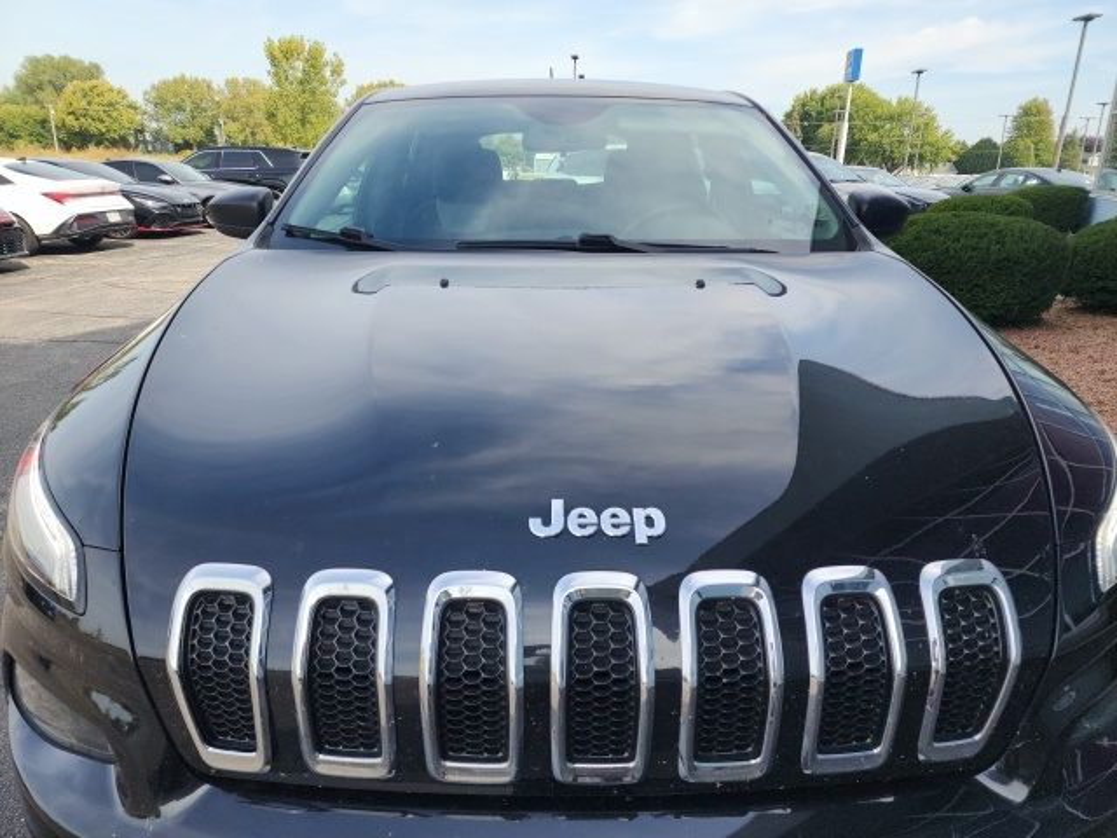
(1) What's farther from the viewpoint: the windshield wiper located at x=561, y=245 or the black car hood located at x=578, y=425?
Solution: The windshield wiper
